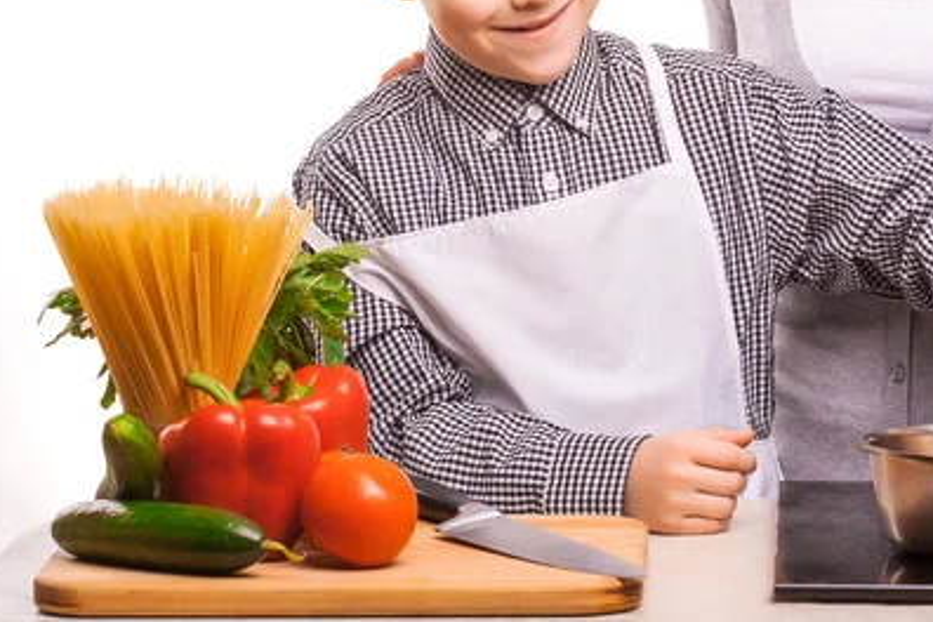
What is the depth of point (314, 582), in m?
2.17
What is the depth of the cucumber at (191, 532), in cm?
220.8
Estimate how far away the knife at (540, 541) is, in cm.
224.6
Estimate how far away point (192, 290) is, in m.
2.28
